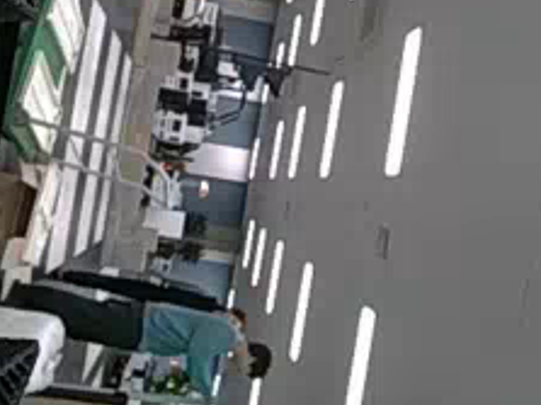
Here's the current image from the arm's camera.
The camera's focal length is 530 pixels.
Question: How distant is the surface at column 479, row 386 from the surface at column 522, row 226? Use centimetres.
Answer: around 88.8 cm

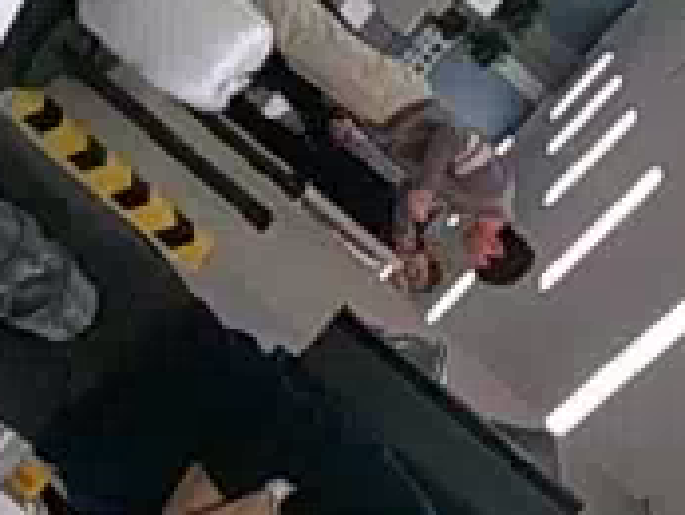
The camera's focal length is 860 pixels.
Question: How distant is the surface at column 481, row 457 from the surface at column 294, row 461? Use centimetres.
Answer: around 84.2 cm

